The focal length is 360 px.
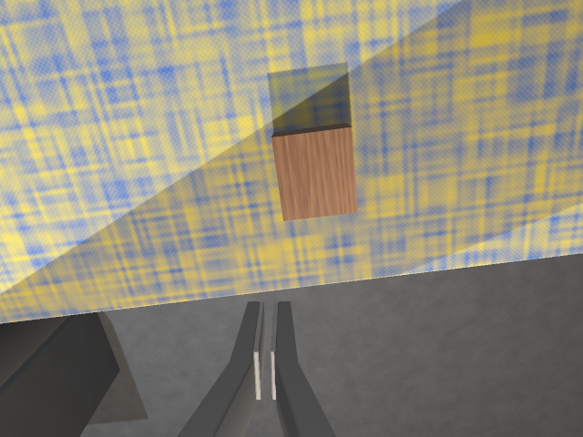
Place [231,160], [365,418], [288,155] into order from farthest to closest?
[365,418] → [231,160] → [288,155]

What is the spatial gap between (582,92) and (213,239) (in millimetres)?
218

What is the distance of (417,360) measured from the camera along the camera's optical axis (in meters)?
1.38

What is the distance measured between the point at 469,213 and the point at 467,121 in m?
0.05

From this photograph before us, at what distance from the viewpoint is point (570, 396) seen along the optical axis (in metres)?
1.44

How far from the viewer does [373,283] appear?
1.26 meters

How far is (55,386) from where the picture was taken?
1.07m

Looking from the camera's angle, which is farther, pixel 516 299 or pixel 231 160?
pixel 516 299

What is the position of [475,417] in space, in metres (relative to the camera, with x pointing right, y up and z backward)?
(0.754, -0.818, -1.482)

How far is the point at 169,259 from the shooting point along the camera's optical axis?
226 millimetres

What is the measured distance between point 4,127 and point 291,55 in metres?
0.16

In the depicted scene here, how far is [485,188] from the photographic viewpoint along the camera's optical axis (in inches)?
8.18

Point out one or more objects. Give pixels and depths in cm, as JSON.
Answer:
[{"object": "block", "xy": [315, 171], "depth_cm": 18.5}]

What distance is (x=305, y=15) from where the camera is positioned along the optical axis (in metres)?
0.18

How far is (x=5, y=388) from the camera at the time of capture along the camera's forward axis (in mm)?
915

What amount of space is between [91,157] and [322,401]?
4.908ft

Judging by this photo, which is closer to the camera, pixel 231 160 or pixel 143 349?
pixel 231 160

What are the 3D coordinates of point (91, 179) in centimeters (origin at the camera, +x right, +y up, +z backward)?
(-11.5, 2.2, -20.8)
